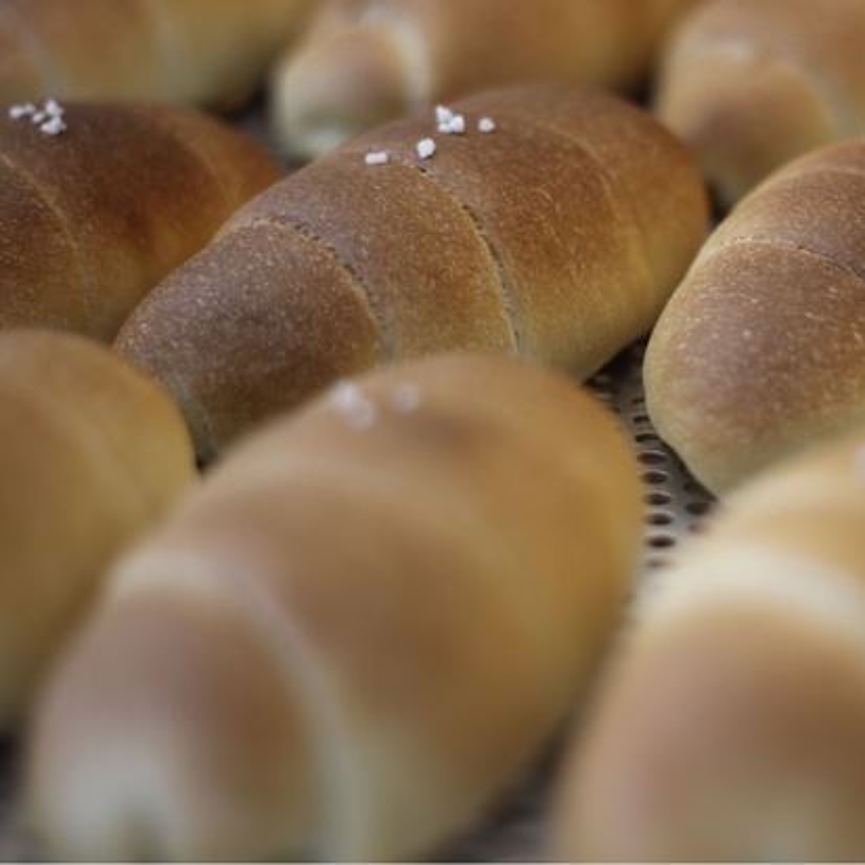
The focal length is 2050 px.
Measured from the camera, the golden brown bread roll seen at (348, 627) is 11.8in away.
The estimated width of the golden brown bread roll seen at (348, 627) is 2.5in.
